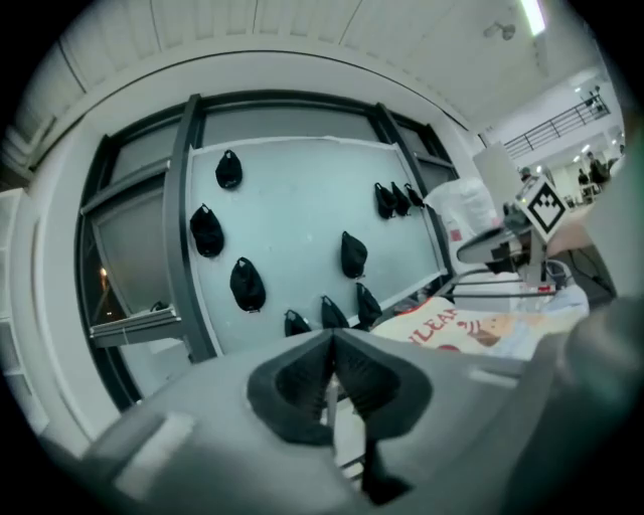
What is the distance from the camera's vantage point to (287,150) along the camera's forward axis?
82.4 centimetres

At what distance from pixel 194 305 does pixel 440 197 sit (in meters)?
1.189

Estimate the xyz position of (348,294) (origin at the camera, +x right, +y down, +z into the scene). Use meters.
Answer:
(0.109, 0.220, 0.815)

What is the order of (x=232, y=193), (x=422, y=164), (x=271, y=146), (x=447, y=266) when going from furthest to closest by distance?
(x=422, y=164), (x=447, y=266), (x=271, y=146), (x=232, y=193)

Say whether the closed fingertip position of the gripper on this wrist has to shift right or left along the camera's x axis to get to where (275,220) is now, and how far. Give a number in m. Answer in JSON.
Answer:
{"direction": "left", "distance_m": 0.283}

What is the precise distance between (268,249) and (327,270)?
0.321 metres

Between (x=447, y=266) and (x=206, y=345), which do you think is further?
(x=447, y=266)

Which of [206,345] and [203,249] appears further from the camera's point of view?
[203,249]

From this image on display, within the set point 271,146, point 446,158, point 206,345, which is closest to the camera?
point 206,345

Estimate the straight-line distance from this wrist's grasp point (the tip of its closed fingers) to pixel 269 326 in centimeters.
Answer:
69.2

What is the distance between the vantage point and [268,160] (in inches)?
30.56

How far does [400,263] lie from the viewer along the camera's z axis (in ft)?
3.183

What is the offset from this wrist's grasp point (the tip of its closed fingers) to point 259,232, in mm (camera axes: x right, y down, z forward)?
(-354, -160, 602)

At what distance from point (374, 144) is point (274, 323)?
1.476 metres

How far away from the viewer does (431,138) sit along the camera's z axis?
150.2 centimetres

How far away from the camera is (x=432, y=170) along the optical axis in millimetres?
1283

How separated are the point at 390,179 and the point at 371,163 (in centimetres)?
19.4

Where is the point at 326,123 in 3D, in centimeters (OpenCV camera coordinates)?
(-2.0, -110.4, 104.3)

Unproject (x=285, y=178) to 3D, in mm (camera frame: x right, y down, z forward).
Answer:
(-247, -432, 794)

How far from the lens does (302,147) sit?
0.861m

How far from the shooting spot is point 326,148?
3.011 ft

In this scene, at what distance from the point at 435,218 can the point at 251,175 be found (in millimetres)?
1329

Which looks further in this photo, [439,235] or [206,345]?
[439,235]

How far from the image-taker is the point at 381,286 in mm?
892

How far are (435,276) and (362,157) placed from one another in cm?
108.4

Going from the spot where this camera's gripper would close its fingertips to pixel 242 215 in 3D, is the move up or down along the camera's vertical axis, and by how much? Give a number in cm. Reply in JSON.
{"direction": "up", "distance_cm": 24.9}

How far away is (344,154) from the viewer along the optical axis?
95.9 centimetres
